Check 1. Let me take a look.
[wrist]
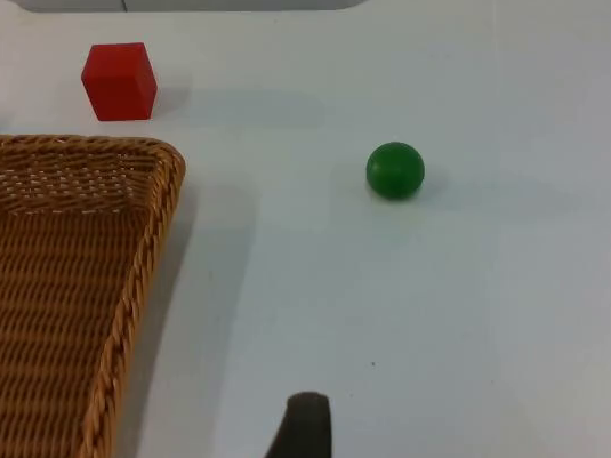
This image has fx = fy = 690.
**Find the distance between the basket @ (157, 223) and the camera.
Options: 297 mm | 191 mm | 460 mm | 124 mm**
460 mm

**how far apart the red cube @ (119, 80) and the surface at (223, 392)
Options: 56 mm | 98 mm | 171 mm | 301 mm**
301 mm

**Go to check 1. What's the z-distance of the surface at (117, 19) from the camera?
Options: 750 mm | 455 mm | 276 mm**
750 mm

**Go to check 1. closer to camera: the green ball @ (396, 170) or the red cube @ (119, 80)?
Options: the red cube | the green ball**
the green ball

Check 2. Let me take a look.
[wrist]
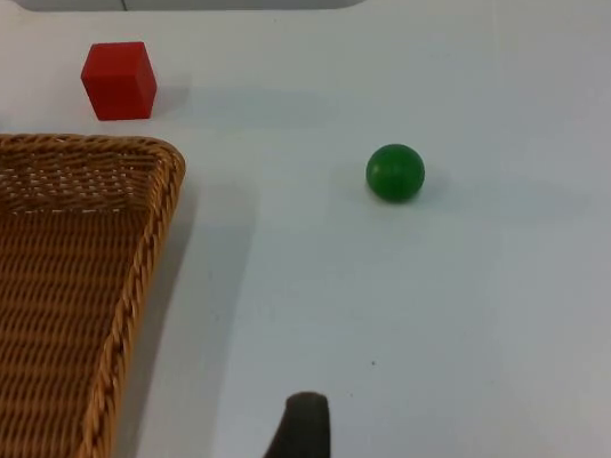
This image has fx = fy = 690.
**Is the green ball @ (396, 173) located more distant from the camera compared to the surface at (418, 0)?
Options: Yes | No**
No

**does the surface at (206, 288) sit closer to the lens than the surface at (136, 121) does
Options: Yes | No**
Yes

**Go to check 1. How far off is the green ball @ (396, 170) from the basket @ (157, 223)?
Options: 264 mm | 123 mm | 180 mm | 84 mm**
180 mm

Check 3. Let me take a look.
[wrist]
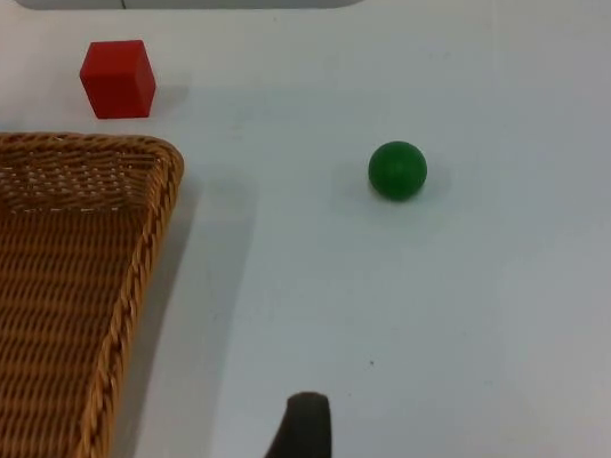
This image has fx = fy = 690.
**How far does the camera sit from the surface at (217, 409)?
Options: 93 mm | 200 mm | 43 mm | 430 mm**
430 mm

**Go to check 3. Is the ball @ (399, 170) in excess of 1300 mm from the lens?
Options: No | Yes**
No

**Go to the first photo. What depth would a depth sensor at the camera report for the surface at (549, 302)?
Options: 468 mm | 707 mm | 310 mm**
468 mm

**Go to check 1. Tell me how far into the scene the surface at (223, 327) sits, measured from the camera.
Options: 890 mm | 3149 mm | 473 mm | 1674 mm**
473 mm

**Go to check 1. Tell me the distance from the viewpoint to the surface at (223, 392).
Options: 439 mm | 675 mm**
439 mm

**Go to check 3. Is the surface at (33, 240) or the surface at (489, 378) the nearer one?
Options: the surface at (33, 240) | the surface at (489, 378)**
the surface at (489, 378)

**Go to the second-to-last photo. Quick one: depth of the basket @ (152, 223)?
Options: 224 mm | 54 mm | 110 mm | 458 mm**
458 mm

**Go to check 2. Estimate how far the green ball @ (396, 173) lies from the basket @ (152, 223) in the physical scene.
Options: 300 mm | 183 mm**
183 mm

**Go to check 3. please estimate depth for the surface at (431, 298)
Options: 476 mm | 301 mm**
476 mm

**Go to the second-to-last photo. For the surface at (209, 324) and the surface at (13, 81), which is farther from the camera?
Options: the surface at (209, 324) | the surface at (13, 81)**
the surface at (13, 81)

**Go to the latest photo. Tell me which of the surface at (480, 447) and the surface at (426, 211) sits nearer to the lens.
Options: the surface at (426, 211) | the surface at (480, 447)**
the surface at (480, 447)

